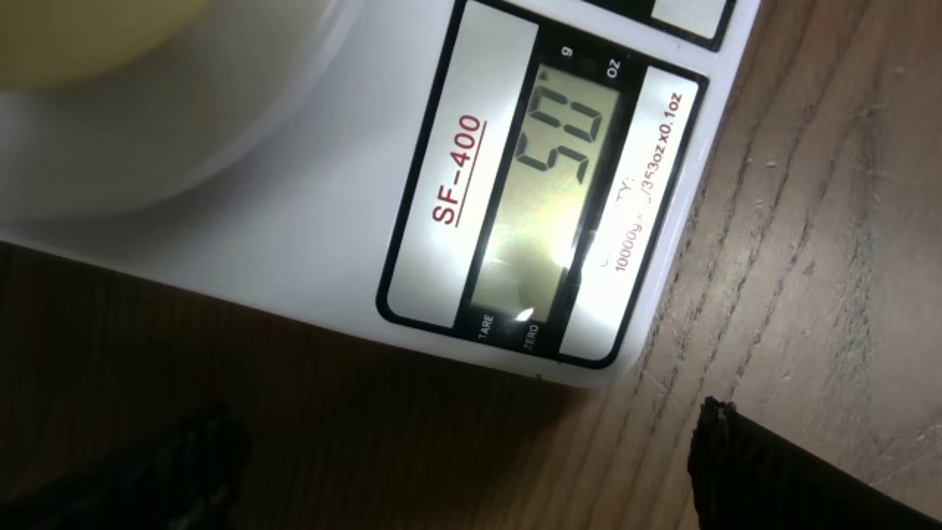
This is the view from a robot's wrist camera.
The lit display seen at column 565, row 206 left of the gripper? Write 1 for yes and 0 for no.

0

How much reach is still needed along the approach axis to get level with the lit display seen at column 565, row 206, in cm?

2.7

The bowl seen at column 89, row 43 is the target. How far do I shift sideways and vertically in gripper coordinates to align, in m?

left 0.059, up 0.071

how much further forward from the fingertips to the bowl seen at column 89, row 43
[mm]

11

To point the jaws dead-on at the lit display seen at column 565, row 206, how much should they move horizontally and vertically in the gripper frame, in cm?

right 2.1, up 3.8

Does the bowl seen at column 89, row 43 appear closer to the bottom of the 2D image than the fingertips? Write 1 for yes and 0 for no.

0

